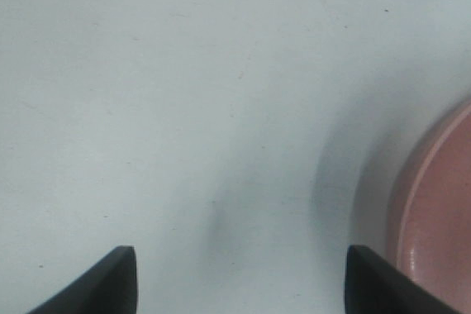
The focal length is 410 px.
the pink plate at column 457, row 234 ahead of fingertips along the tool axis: 11 cm
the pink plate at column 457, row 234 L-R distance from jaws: 13 cm to the right
